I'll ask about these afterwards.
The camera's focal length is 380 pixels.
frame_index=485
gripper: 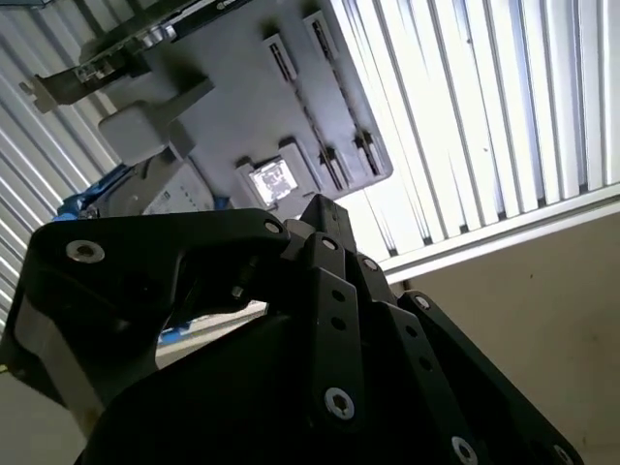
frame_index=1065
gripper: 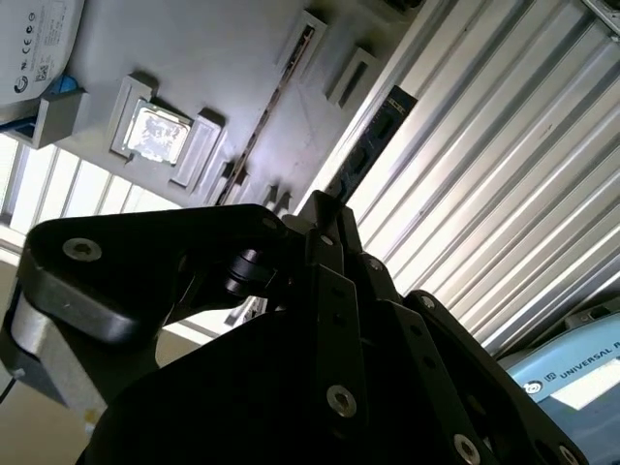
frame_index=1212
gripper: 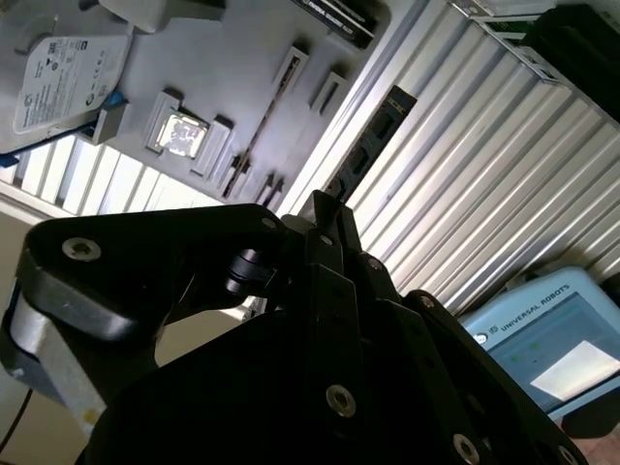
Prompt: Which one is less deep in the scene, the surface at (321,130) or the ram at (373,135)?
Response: ram at (373,135)

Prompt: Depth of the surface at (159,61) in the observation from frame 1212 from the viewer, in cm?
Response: 31.1

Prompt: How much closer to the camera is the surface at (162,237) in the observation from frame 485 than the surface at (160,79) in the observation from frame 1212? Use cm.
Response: 23.1

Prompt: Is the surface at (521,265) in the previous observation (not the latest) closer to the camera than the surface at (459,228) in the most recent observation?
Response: yep

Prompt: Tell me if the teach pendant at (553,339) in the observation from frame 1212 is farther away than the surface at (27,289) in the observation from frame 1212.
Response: yep

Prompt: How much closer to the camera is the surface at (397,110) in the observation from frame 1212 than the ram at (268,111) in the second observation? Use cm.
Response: 11.2

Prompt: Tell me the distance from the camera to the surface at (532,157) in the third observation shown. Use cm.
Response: 35.4

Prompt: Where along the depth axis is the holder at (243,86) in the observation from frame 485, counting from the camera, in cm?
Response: 32.8

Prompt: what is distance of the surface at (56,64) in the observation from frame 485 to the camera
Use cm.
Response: 32.8

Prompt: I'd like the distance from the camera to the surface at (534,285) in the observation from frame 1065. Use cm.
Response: 33.1

